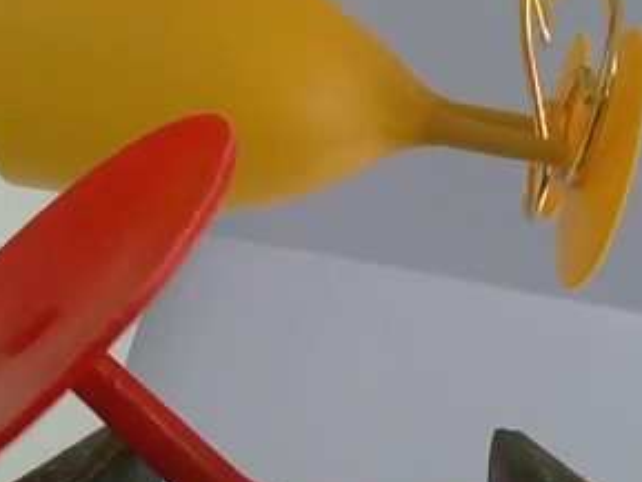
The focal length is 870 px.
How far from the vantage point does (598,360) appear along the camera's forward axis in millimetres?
1055

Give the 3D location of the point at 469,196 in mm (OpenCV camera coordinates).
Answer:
(167, -48, 983)

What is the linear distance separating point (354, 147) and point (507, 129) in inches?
1.77

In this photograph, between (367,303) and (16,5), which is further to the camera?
(367,303)

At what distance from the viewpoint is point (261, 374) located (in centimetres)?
104.4

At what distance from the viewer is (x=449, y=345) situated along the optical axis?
3.503 feet

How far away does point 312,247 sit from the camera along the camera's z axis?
44.92 inches

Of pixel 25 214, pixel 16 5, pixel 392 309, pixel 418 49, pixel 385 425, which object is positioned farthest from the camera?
pixel 392 309

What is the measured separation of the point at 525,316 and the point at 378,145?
885 mm

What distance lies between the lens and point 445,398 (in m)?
1.027

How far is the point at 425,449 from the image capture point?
989 mm

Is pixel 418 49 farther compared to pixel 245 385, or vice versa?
pixel 245 385

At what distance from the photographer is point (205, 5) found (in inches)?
8.91

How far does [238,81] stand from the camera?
0.227 metres

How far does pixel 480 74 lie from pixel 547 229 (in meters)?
0.244

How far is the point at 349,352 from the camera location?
1.062 meters

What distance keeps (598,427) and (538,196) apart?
0.748 metres

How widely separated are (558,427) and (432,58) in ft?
1.514

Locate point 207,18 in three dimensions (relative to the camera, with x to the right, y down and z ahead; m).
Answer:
(-0.028, -0.055, 0.226)

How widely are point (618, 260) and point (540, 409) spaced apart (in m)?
0.198

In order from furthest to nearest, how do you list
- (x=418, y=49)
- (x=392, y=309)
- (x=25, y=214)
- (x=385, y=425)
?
(x=392, y=309)
(x=385, y=425)
(x=418, y=49)
(x=25, y=214)

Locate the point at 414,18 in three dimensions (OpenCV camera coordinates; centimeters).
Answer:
(8.4, -19.6, 79.8)
